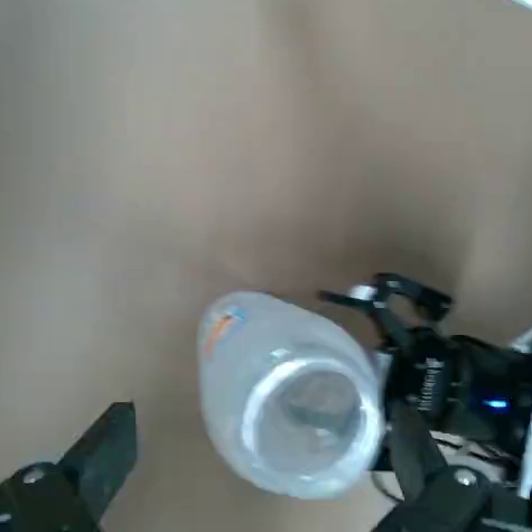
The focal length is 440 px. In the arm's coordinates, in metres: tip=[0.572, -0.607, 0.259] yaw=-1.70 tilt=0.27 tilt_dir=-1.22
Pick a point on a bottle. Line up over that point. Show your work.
Bottle: pixel (291, 386)
Where the gripper would land: (256, 391)
Offset right in the picture ≈ 0.016 m
Offset up in the picture ≈ 0.000 m
Picture right, in the arm's axes = (cos(yaw), sin(yaw)) = (cos(-1.70), sin(-1.70)) = (-0.129, -0.992)
Picture up, in the arm's axes = (-sin(yaw), cos(yaw)) = (0.992, -0.129)
Move = offset right × picture right + offset up × picture up = 0.016 × (-0.129, -0.992) + 0.000 × (0.992, -0.129) = (-0.002, -0.016) m
Target = tip + move = (0.572, -0.607) + (-0.002, -0.016) = (0.570, -0.623) m
Distance to move = √((-0.002)² + (-0.016)²) = 0.016 m
Lined up to begin with (within 0.02 m)? 0.016 < 0.02, so yes
